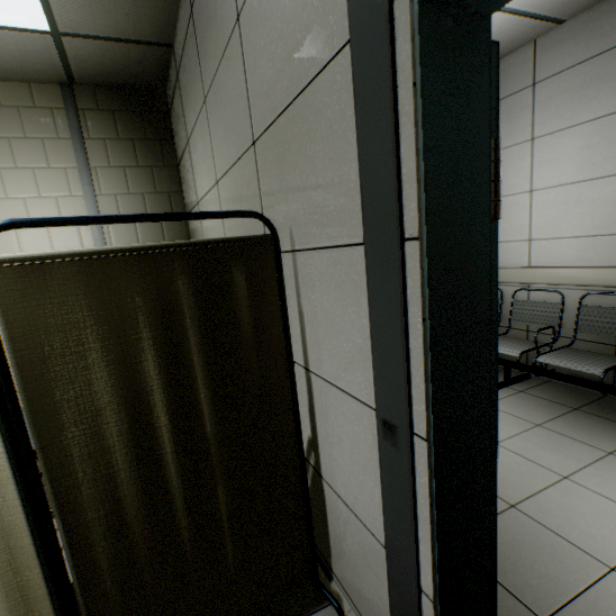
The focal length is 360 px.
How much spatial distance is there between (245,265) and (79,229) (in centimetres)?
293

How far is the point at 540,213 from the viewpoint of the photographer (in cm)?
374

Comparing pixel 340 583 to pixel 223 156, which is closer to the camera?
pixel 340 583

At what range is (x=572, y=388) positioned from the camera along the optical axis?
11.8ft

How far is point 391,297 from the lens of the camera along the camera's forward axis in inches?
35.5

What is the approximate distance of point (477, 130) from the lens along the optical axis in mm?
833

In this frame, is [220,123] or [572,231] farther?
[572,231]

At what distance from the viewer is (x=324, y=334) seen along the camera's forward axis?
130cm

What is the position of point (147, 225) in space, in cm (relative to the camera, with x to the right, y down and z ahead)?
(-164, -83, 366)

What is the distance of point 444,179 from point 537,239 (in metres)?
3.64

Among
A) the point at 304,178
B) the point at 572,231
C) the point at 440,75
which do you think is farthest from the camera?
the point at 572,231

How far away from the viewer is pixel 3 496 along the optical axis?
968mm

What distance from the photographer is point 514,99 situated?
3824 millimetres

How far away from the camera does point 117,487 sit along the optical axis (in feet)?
3.62

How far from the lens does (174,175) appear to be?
12.2ft

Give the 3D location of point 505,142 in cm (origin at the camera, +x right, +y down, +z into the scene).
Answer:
(208, -174, 396)

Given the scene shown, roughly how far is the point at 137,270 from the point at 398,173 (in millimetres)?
806

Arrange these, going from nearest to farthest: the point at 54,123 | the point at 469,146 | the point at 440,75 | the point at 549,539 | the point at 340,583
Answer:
the point at 440,75 → the point at 469,146 → the point at 340,583 → the point at 549,539 → the point at 54,123

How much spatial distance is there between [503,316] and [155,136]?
424 centimetres

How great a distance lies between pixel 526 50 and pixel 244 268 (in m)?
4.04

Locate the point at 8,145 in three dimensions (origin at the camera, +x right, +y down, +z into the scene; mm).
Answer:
(-2614, -1404, 3133)

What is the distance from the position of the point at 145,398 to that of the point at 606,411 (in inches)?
145

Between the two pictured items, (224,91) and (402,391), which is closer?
(402,391)
